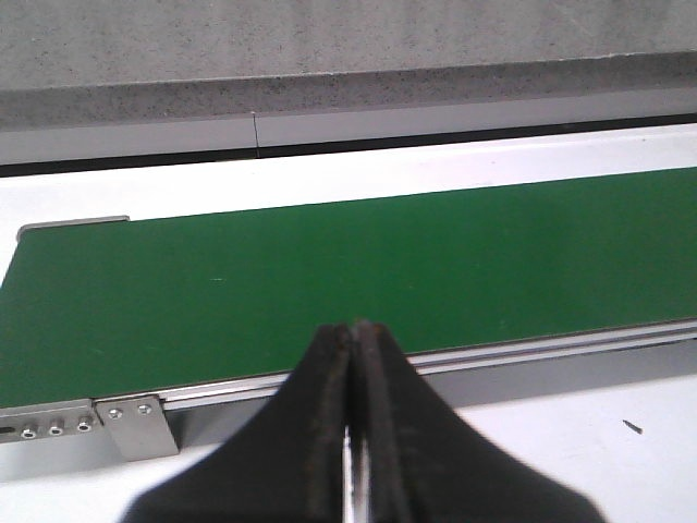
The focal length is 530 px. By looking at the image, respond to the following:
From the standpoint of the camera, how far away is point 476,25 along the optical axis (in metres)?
0.611

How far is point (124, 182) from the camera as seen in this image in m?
0.548

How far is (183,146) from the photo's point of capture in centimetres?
56.8

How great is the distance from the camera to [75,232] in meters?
0.394

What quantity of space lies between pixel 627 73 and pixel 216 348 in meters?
0.518

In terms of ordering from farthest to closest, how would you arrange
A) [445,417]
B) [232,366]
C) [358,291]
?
[358,291]
[232,366]
[445,417]

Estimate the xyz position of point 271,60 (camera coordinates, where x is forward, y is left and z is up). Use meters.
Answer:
(0.539, 0.078, 0.178)

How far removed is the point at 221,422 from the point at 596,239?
296mm

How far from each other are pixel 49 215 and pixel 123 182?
7.5 cm

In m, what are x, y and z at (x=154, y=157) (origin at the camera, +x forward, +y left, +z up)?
(0.570, 0.208, 0.085)

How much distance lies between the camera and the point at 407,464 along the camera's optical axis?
65 millimetres

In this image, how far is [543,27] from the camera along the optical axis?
24.00 inches

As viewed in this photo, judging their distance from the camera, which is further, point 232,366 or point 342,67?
point 342,67

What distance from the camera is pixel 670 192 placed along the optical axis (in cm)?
43.6

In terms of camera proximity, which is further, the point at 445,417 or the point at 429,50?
the point at 429,50

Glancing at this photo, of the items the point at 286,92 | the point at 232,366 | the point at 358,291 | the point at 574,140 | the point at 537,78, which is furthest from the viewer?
the point at 574,140

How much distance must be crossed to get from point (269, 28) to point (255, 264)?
1.092 feet

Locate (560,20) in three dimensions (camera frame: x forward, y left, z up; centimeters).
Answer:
(62.6, -24.5, 25.3)

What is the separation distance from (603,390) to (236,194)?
14.36 inches

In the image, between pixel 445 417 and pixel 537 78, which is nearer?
pixel 445 417

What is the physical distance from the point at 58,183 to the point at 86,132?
0.060 meters

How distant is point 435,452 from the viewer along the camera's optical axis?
0.068m

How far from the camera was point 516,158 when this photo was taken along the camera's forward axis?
58.9 centimetres
